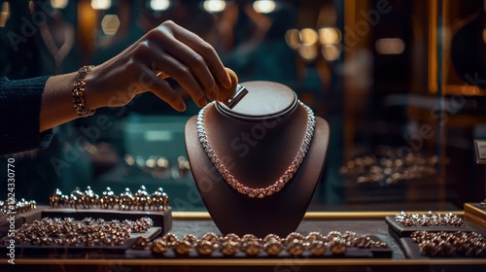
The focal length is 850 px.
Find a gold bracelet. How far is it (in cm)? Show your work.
Pixel: (81, 93)
Edges: (81, 67), (81, 117)
Apparent size = 117 - 67 = 50 px
Physical size ~ 6.4 cm
Distance = focal length * physical size / apparent size = 850 * 6.4 / 50 = 108.8 cm
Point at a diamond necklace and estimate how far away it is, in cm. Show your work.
Pixel: (261, 189)
Edges: (211, 159), (304, 156)
Apparent size = sqrt((304 - 211)**2 + (159 - 156)**2) = 93 px
Physical size ~ 12.9 cm
Distance = focal length * physical size / apparent size = 850 * 12.9 / 93 = 117.9 cm
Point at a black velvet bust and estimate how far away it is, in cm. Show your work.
Pixel: (258, 159)
Edges: (246, 233), (267, 82)
Apparent size = sqrt((267 - 246)**2 + (233 - 82)**2) = 152 px
Physical size ~ 21.5 cm
Distance = focal length * physical size / apparent size = 850 * 21.5 / 152 = 120.2 cm
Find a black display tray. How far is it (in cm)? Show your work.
Pixel: (263, 255)
Edges: (125, 255), (392, 253)
Apparent size = sqrt((392 - 125)**2 + (255 - 253)**2) = 267 px
Physical size ~ 32.4 cm
Distance = focal length * physical size / apparent size = 850 * 32.4 / 267 = 103.1 cm
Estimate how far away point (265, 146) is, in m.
1.206
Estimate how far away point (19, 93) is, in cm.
112.3
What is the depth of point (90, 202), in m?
1.299
